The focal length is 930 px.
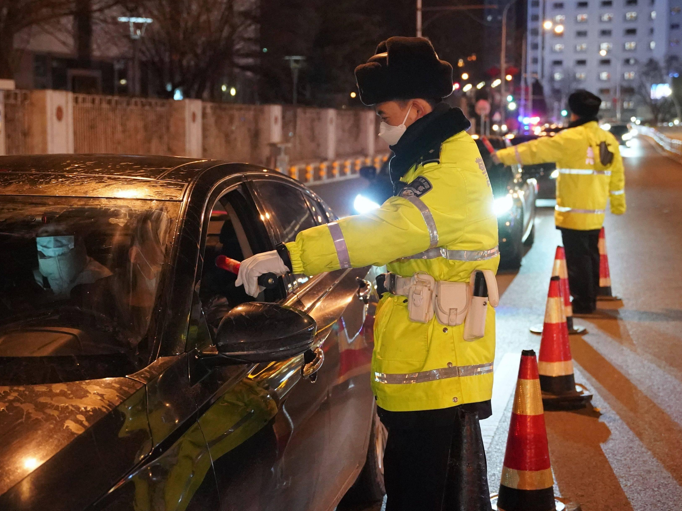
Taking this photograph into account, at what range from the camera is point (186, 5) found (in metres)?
30.1

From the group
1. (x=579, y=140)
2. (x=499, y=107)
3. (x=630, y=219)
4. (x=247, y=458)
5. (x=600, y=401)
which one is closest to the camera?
(x=247, y=458)

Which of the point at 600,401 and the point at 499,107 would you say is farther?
the point at 499,107

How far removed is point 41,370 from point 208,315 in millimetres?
927

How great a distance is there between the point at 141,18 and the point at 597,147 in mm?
20738

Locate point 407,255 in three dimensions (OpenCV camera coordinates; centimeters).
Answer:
(20, 0, 277)

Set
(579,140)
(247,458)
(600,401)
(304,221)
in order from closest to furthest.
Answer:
(247,458) → (304,221) → (600,401) → (579,140)

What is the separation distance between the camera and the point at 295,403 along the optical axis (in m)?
2.97

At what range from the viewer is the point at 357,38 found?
43.1 metres

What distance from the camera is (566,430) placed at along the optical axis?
5586mm

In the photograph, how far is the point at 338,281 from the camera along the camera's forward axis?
402cm

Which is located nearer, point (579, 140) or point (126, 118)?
point (579, 140)

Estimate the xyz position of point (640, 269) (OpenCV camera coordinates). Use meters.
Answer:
(3.84, 0.18, 11.90)

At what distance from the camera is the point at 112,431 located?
2107mm

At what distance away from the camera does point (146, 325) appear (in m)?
2.61

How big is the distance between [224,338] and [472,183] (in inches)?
37.1

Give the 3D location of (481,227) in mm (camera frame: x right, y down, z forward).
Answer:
(442, -88, 2917)

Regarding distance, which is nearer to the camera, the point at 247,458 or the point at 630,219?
the point at 247,458

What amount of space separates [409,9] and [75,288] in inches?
2237

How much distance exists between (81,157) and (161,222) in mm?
772

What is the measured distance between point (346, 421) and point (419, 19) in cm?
2907

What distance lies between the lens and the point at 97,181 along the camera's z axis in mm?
3091

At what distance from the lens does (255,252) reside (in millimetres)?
3519
